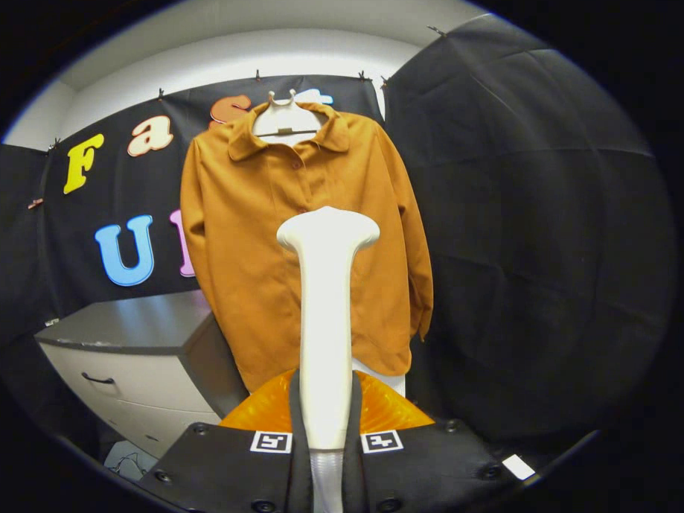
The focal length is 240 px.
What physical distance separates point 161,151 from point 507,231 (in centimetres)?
134.7

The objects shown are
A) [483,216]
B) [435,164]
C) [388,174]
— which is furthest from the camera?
[435,164]

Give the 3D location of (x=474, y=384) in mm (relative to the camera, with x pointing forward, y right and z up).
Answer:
(685, 504, -533)

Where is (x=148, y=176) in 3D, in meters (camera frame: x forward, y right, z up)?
(0.747, -0.822, 0.415)

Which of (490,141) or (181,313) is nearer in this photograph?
(181,313)

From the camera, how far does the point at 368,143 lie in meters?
0.461

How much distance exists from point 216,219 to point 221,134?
0.711 ft

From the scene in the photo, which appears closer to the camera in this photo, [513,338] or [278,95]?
[513,338]

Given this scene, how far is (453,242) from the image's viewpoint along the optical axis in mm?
808

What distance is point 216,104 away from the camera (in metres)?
0.810

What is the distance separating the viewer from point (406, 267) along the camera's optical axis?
49.6cm

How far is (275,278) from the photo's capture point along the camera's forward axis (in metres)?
0.423

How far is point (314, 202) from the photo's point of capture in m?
0.438

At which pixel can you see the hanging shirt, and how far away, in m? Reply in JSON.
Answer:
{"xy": [251, 234], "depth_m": 0.416}

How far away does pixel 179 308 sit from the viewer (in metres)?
0.404

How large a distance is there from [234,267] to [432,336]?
877 millimetres

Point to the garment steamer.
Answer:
(326,301)

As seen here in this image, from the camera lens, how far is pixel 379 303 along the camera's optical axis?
46.6 cm

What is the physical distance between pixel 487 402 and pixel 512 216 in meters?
0.722
